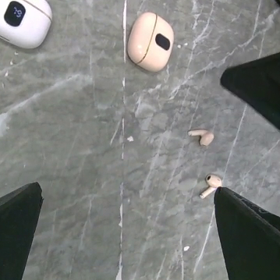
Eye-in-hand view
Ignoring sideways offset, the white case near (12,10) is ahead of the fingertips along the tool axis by 14.4 cm.
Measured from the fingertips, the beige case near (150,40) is 18.9 cm away.
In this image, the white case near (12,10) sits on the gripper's left.
